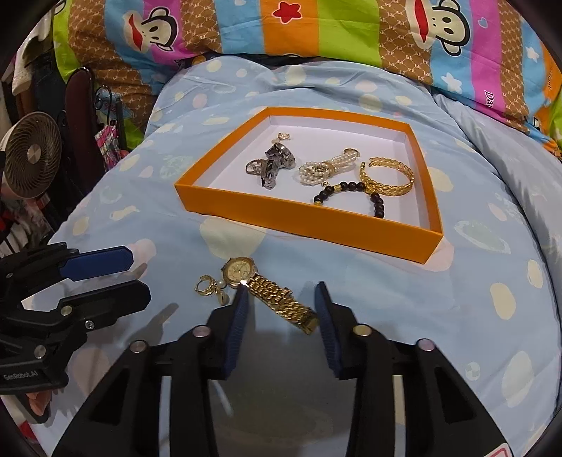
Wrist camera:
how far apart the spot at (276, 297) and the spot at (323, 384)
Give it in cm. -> 5.7
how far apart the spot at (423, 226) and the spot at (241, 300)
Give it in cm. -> 14.1
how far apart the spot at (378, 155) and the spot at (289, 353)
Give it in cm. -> 22.4
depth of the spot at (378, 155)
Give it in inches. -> 8.9
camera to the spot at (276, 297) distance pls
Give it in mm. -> 126
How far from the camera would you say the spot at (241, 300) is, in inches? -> 4.1
